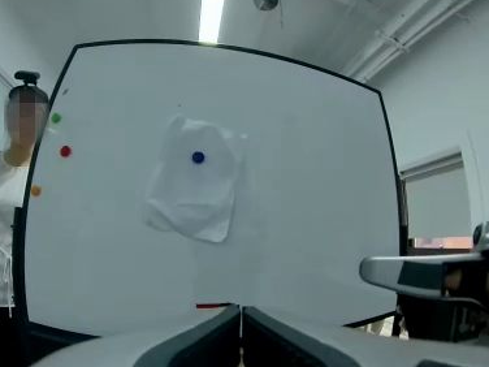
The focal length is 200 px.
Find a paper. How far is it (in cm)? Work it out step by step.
Pixel: (191, 190)
Endpoints: (155, 170), (234, 187)
Apparent size = sqrt((234 - 155)^2 + (187 - 170)^2) = 81 px
True size: about 20.1 cm
Depth = focal length * true size / apparent size = 200 * 20.1 / 81 = 49.6 cm
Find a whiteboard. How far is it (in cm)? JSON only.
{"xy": [315, 207], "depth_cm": 52.4}
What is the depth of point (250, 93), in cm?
53.5
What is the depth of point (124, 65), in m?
0.472
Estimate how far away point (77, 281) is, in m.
0.386
